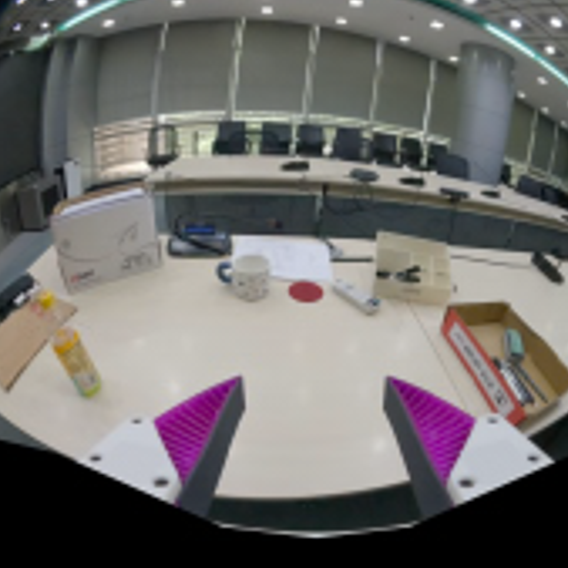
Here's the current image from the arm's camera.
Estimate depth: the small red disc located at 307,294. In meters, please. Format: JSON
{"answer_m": 0.75}
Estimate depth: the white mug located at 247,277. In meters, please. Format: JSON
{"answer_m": 0.68}
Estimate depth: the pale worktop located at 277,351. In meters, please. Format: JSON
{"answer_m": 0.58}
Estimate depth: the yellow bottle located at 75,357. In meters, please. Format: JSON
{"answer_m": 0.39}
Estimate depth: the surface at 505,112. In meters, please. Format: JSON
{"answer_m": 2.91}
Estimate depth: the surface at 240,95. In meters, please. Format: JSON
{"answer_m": 4.36}
